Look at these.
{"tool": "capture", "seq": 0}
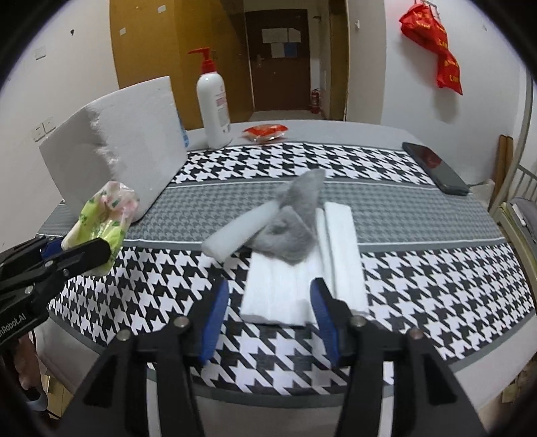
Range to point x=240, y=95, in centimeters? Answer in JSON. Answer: {"result_cm": 245}
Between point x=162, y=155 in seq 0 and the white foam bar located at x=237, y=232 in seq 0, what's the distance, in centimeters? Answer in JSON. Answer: {"result_cm": 20}
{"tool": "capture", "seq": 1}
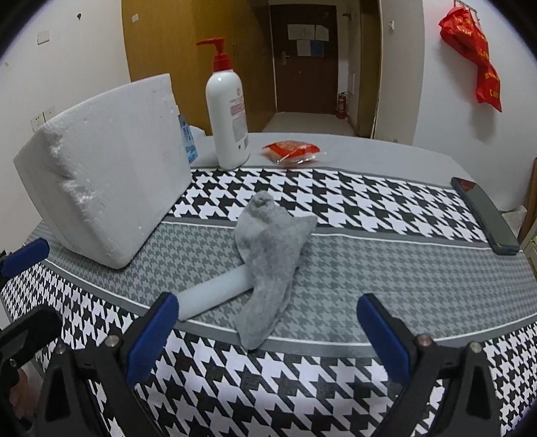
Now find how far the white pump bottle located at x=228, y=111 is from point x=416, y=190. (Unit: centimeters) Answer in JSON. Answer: {"result_cm": 28}
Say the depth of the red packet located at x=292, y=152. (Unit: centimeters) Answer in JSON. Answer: {"result_cm": 30}
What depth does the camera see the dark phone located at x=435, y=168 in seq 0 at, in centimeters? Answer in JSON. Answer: {"result_cm": 26}
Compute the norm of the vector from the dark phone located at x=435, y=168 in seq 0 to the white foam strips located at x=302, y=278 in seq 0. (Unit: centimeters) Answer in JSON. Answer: {"result_cm": 31}
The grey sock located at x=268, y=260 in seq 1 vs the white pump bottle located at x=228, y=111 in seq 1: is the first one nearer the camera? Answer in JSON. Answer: {"result": true}
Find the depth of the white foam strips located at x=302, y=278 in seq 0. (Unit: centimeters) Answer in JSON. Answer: {"result_cm": 16}
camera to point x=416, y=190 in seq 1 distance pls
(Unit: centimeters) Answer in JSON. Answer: {"result_cm": 26}
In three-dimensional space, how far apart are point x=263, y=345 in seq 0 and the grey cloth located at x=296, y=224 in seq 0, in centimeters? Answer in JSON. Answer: {"result_cm": 9}
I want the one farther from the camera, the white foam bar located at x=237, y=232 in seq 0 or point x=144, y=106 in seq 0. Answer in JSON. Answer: {"result": "point x=144, y=106 in seq 0"}
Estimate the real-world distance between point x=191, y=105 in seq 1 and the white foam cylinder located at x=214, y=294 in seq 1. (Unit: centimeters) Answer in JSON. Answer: {"result_cm": 143}
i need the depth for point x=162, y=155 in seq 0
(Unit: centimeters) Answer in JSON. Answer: {"result_cm": 26}
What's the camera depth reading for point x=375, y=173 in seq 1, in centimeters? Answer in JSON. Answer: {"result_cm": 29}
